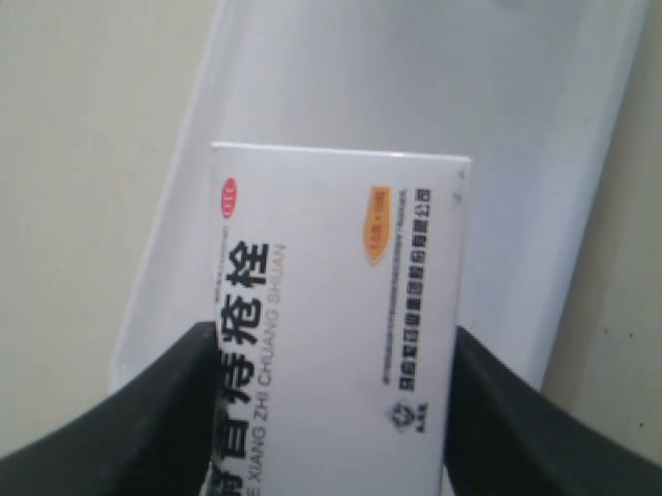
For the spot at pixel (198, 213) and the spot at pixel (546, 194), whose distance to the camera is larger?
The spot at pixel (198, 213).
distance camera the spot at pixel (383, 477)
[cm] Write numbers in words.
Six centimetres.
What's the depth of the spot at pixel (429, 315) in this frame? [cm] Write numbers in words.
Nine centimetres.
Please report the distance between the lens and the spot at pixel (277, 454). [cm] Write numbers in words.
Seven centimetres.
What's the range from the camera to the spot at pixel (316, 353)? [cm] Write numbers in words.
Ten centimetres.
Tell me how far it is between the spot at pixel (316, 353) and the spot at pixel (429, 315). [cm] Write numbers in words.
Two centimetres.
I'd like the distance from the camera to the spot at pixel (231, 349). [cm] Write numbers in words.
Ten centimetres.
